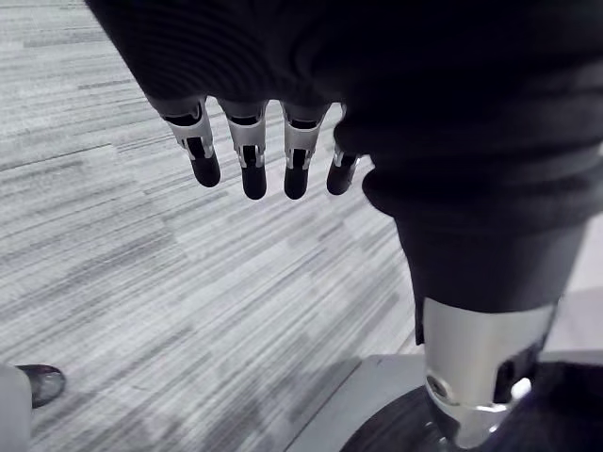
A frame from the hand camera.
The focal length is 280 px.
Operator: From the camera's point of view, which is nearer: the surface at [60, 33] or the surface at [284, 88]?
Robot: The surface at [284, 88]
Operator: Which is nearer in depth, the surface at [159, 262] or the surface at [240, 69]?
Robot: The surface at [240, 69]
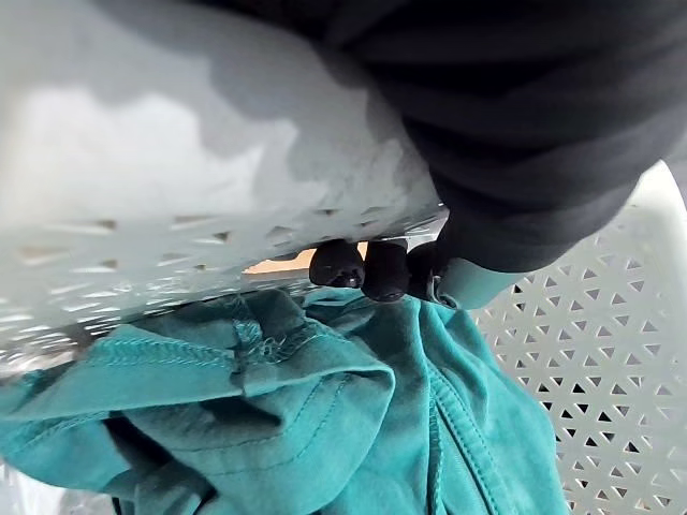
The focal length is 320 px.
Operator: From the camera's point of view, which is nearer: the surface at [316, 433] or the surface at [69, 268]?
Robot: The surface at [69, 268]
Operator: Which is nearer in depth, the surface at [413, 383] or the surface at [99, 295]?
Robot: The surface at [99, 295]
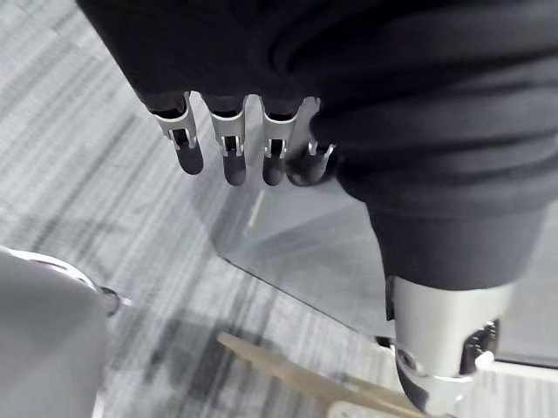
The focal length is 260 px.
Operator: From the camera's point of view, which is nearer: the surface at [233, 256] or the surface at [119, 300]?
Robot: The surface at [119, 300]
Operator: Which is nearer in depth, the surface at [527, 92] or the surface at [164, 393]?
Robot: The surface at [527, 92]
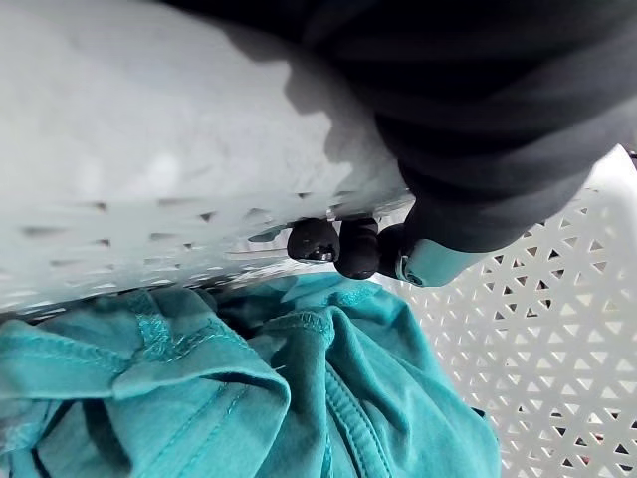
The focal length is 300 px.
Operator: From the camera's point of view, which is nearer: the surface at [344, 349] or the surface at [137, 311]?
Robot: The surface at [137, 311]
